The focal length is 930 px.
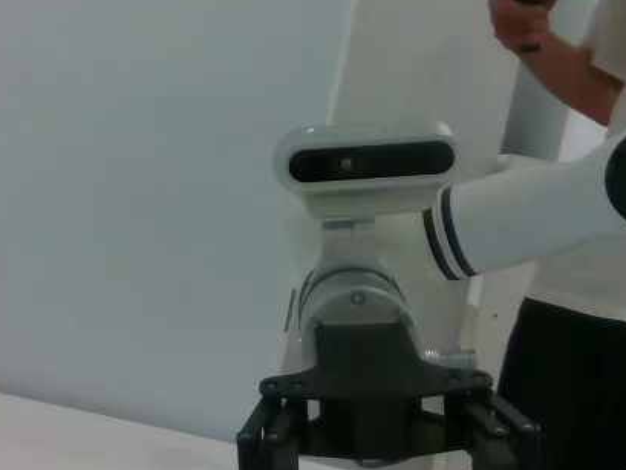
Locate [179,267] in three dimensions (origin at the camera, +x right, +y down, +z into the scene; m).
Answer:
(-0.124, 0.030, 0.864)

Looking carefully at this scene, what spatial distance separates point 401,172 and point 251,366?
416mm

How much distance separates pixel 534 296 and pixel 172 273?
18.88 inches

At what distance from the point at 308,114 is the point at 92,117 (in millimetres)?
199

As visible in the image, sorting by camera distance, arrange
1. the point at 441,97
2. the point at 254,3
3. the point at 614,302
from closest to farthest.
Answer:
the point at 254,3, the point at 614,302, the point at 441,97

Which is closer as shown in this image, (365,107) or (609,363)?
(609,363)

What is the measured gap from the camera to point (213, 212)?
2.810 feet

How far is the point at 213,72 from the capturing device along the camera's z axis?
84.0 centimetres

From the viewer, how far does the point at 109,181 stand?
2.798ft

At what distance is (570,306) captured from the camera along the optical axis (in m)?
1.095

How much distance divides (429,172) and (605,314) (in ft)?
2.038

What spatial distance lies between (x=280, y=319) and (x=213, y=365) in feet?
0.255

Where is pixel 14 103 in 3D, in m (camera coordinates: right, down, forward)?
(-0.275, -0.122, 0.841)

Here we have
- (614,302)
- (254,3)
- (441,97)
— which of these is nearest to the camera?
(254,3)

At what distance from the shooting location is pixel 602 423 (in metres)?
1.079

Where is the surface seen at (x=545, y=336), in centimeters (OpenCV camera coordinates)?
(27.1, 11.8, 112.5)

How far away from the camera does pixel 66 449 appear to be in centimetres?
77.0

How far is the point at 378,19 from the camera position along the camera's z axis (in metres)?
1.857

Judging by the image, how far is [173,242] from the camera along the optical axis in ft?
2.823

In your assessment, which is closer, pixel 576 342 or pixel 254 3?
pixel 254 3

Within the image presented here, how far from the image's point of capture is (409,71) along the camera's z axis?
1850 mm

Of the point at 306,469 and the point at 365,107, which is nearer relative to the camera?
the point at 306,469

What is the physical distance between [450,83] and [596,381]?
89.5 cm
